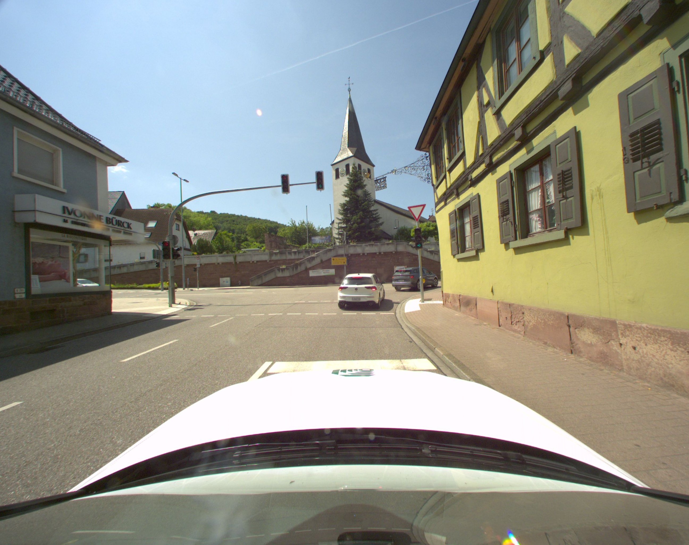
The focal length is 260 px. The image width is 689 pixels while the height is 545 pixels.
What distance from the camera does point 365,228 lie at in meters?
40.7

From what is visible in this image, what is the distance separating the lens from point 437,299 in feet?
39.4

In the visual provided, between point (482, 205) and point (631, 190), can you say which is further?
point (482, 205)

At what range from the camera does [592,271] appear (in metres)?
3.50

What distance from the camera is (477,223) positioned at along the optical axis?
6.57m

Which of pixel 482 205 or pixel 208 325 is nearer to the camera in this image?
pixel 482 205

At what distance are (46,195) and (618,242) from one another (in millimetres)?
14087

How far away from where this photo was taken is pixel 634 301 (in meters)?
3.01

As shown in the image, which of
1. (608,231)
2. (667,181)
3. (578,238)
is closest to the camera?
(667,181)

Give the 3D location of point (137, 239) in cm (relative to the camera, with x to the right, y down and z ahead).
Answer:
(-915, -135, 1112)

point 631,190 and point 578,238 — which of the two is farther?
point 578,238

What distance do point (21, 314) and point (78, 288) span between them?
188 centimetres

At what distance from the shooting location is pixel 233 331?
698cm

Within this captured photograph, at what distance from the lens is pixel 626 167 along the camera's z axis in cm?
293

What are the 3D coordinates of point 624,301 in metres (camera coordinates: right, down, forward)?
(3.33, 0.37, 3.12)

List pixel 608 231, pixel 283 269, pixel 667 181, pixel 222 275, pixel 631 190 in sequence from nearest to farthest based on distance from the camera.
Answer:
pixel 667 181, pixel 631 190, pixel 608 231, pixel 283 269, pixel 222 275

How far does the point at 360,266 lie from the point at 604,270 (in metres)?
31.9

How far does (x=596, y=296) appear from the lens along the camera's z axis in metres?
3.47

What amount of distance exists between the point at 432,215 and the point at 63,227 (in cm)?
1308

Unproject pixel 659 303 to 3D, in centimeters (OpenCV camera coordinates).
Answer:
(333, 35, 277)

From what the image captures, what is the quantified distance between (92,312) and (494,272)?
13457 mm

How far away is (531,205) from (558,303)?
6.33ft

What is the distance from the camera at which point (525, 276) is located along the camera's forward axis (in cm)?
493
